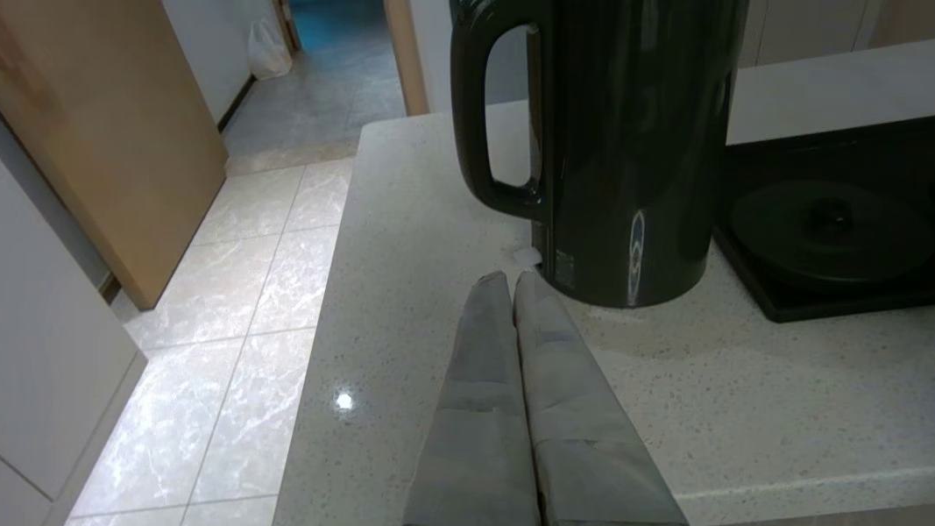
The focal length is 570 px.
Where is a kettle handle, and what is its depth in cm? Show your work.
Position in the image: (521, 198)
Endpoints: (452, 111), (551, 111)
Span in the image = 551 − 452 = 99 px
Actual span ≈ 7.0 cm
Depth = focal length × actual span ÷ span in the image = 570 × 7.0 ÷ 99 = 40.3 cm
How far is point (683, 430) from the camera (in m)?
0.366
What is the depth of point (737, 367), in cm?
39.7
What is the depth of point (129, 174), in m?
2.046
